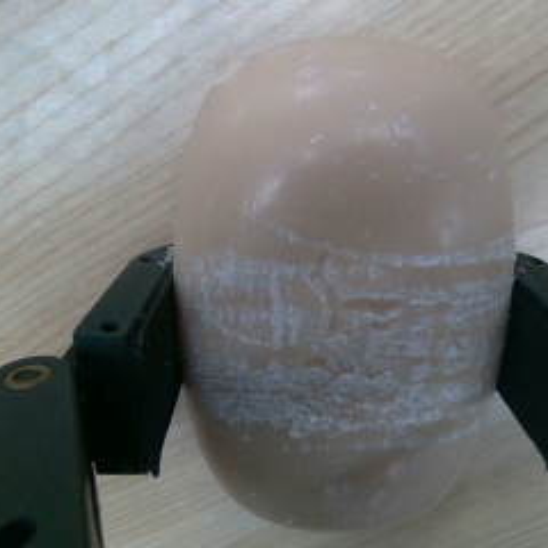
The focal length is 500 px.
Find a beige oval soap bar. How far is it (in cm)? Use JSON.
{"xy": [345, 245], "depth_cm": 7.0}
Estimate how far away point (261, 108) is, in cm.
6.9
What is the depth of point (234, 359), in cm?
7.6
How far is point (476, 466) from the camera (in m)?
0.116
